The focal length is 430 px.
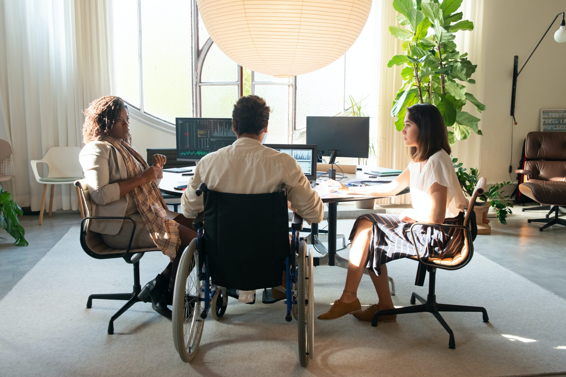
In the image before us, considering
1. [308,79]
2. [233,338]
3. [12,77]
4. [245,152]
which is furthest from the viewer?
[308,79]

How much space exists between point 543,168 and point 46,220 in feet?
17.9

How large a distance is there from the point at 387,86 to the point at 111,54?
310 cm

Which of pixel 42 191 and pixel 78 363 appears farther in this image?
pixel 42 191

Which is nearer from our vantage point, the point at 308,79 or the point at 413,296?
the point at 413,296

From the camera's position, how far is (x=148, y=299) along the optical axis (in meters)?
2.45

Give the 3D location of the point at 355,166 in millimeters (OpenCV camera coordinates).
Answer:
(577, -174, 3469)

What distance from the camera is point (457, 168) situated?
4340 millimetres

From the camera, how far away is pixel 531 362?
1.91 metres

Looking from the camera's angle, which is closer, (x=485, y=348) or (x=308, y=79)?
(x=485, y=348)

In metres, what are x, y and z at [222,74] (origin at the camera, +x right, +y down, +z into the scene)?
(-0.73, -1.38, 5.25)

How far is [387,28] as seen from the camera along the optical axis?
4.95 metres

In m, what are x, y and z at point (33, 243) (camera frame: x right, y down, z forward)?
(-2.13, 0.47, 3.71)

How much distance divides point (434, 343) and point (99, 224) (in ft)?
5.66

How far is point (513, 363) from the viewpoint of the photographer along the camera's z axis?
1.91 m

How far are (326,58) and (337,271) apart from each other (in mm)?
1521

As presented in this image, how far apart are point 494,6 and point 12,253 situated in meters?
5.65

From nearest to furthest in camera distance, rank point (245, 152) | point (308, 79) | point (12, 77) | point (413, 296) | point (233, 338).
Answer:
point (245, 152) < point (233, 338) < point (413, 296) < point (12, 77) < point (308, 79)

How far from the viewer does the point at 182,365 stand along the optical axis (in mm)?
1902

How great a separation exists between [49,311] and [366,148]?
7.54 ft

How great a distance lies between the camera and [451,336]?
6.78 ft

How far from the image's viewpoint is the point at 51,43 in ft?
14.8

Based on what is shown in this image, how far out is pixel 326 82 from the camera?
5398 mm
